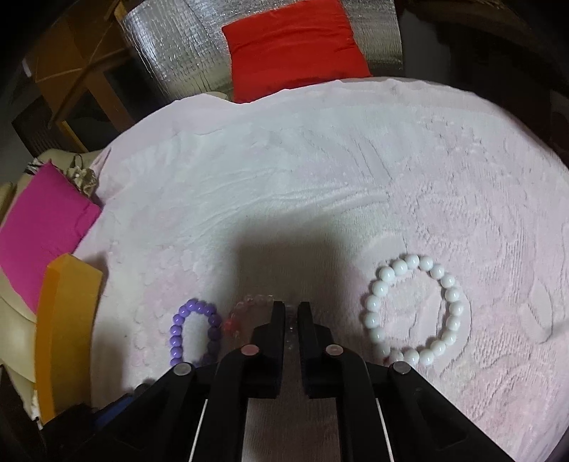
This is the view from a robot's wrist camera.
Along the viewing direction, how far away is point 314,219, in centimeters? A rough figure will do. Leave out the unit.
16

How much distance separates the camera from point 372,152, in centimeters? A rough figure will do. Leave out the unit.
19

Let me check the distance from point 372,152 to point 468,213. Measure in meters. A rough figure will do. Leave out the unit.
0.11

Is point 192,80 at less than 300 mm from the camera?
no

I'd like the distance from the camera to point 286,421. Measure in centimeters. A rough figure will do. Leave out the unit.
10

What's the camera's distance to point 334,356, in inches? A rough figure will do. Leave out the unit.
3

